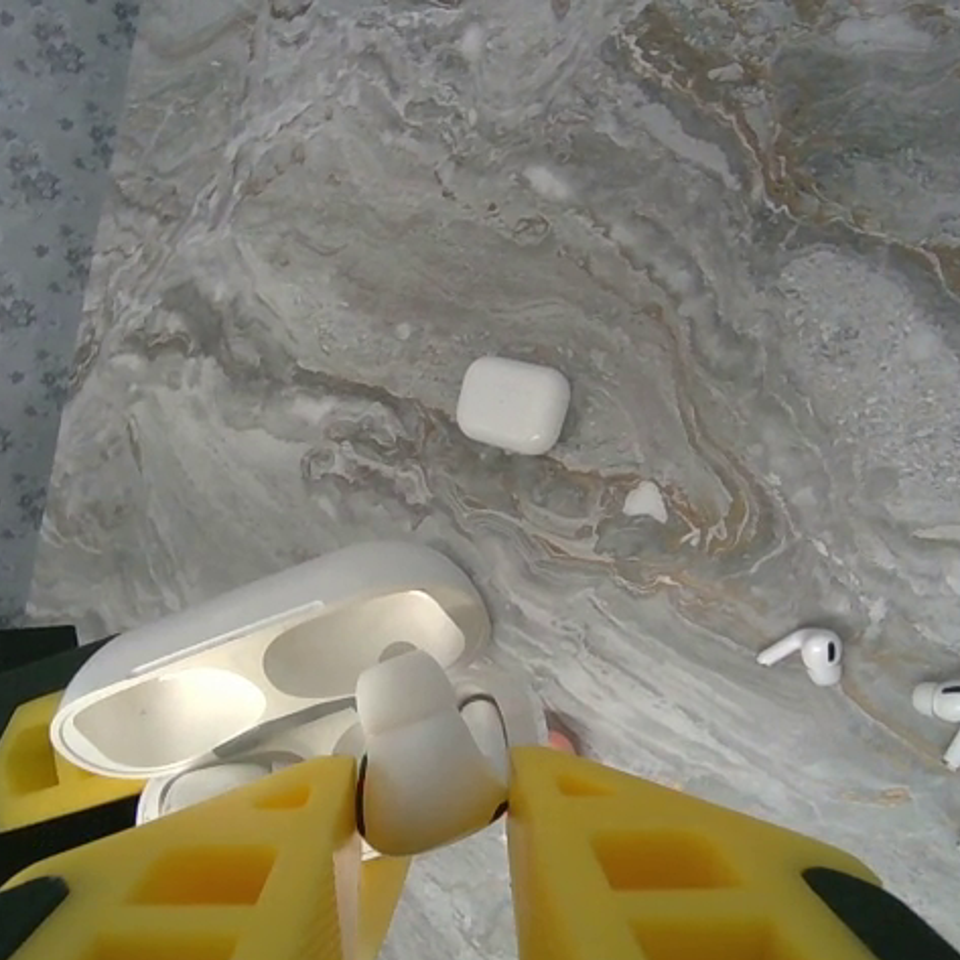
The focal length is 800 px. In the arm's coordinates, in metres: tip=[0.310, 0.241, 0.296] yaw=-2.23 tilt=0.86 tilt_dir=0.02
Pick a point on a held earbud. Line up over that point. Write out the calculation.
Held earbud: pixel (423, 756)
Going straight down, the gripper lands at: (433, 788)
Gap right in the image: about 0.004 m
Gap up in the image: about 0.004 m
Image right, in the arm's axes = (cos(yaw), sin(yaw)) = (cos(-2.23), sin(-2.23)) = (-0.612, -0.790)
Image up, in the arm's axes = (-sin(yaw), cos(yaw)) = (0.790, -0.612)
Move = gap right * image right + gap up * image up = 0.004 * (-0.612, -0.790) + 0.004 * (0.790, -0.612) = (0.001, -0.006) m
Target = tip + move = (0.310, 0.241) + (0.001, -0.006) = (0.311, 0.235) m
Length of the move = sqrt(0.001^2 + (-0.006)^2) = 0.006 m
Lined up already (within 0.02 m)? 0.006 < 0.02, so yes
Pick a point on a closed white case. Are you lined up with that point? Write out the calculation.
Closed white case: pixel (512, 402)
Going straight down, the gripper lands at: (433, 788)
Gap right in the image: about -0.133 m (measured parallel to the ground, though from here the point appears right of the landing spot)
Gap up in the image: about 0.132 m
Image right, in the arm's axes = (cos(yaw), sin(yaw)) = (cos(-2.23), sin(-2.23)) = (-0.612, -0.790)
Image up, in the arm's axes = (-sin(yaw), cos(yaw)) = (0.790, -0.612)
Move = gap right * image right + gap up * image up = -0.133 * (-0.612, -0.790) + 0.132 * (0.790, -0.612) = (0.186, 0.024) m
Target = tip + move = (0.310, 0.241) + (0.186, 0.024) = (0.496, 0.265) m
Length of the move = sqrt(0.186^2 + 0.024^2) = 0.188 m
Lined up (within 0.02 m)? 0.188 >= 0.02, so no
